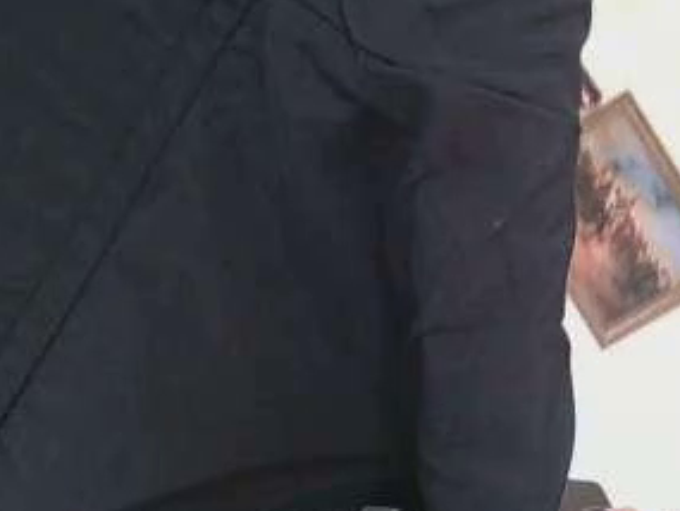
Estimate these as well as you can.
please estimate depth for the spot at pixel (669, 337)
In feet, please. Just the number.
11.6

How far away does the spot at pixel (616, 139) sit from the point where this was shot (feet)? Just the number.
11.8

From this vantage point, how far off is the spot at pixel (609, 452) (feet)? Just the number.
11.7

